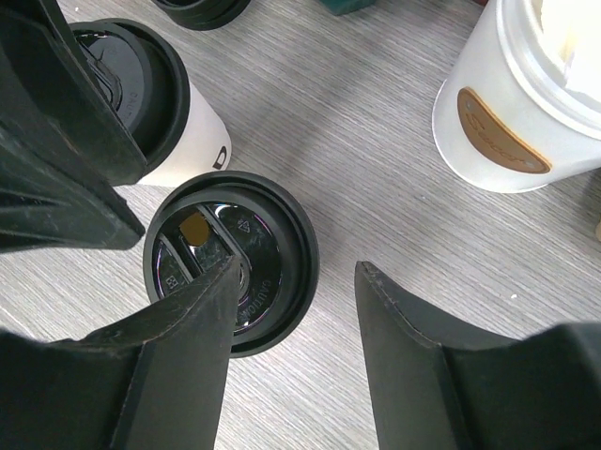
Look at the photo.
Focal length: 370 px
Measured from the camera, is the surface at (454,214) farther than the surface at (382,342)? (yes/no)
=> yes
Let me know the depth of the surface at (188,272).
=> about 16.5 centimeters
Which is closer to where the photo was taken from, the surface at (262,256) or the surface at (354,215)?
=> the surface at (262,256)
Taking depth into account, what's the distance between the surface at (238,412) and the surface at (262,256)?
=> about 18.6 centimeters
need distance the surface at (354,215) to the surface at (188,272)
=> about 14.7 centimeters
